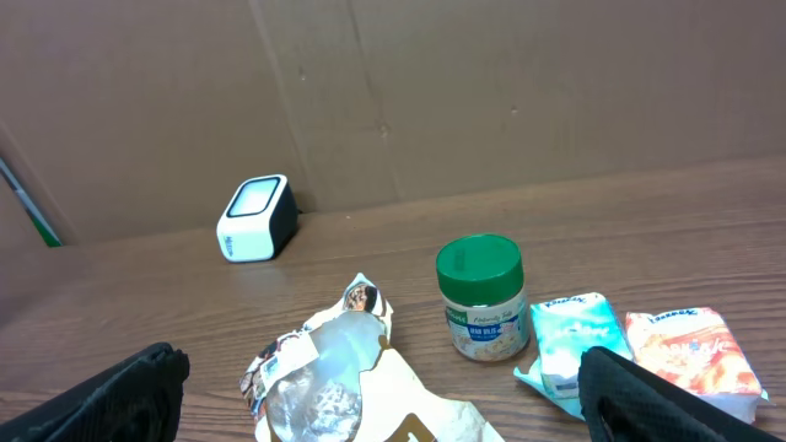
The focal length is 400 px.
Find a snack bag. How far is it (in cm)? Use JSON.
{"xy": [683, 344], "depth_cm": 23.2}
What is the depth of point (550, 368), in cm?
24.5
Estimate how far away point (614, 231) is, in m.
0.442
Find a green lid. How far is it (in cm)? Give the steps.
Position in the image: (479, 262)
Opposite edges: (437, 277), (521, 263)
Apparent span = √((521 − 437)² + (277 − 263)²) = 85 px
Real span ≈ 6.2 cm
Depth = focal length × real span / apparent span = 400 × 6.2 / 85 = 29.2 cm
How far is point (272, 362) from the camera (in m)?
0.335
